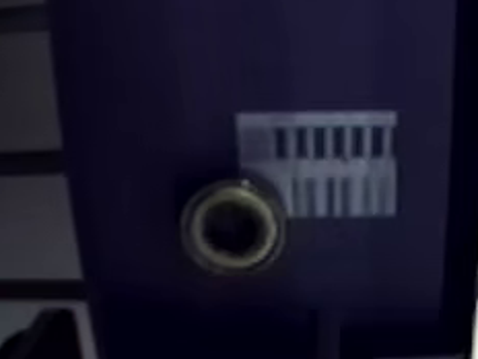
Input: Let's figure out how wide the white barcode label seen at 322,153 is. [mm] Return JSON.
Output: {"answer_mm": 35}
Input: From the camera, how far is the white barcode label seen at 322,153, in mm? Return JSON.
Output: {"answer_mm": 251}
